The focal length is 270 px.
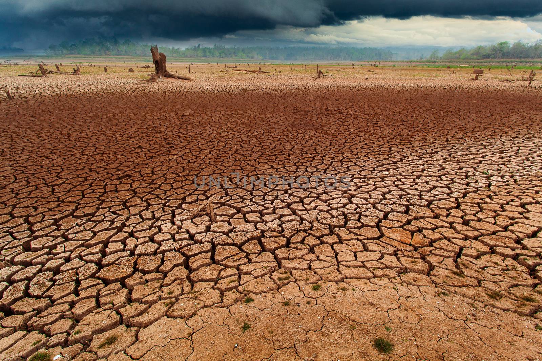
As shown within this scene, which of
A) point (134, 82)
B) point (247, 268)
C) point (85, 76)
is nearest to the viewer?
point (247, 268)

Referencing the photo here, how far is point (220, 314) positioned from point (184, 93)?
13568mm

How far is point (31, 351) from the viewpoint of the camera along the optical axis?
2197mm

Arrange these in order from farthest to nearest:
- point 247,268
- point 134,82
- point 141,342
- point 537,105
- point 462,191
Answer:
point 134,82 > point 537,105 > point 462,191 > point 247,268 > point 141,342

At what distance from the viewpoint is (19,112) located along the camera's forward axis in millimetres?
9508

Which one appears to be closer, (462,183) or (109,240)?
(109,240)

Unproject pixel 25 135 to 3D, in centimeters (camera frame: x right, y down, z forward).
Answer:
(-658, -121, 725)

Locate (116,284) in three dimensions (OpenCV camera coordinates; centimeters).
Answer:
(-164, 111, 287)

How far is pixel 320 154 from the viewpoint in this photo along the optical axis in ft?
21.2

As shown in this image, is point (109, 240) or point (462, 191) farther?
point (462, 191)

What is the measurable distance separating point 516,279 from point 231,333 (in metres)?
3.07

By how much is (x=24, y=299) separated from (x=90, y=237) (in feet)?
3.21

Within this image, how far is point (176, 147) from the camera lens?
6684mm

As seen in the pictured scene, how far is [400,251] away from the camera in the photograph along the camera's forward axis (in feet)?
11.1

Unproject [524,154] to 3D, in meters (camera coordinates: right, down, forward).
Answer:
(5.98, -0.61, 6.36)

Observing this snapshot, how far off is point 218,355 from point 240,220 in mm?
1991

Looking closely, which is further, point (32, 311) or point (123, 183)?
point (123, 183)

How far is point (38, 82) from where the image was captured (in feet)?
53.8

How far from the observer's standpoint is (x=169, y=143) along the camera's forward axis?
22.6ft

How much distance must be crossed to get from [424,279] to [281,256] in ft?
5.24

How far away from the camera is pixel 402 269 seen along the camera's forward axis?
10.2 ft

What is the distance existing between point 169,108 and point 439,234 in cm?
1004

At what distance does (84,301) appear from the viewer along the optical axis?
2.66m
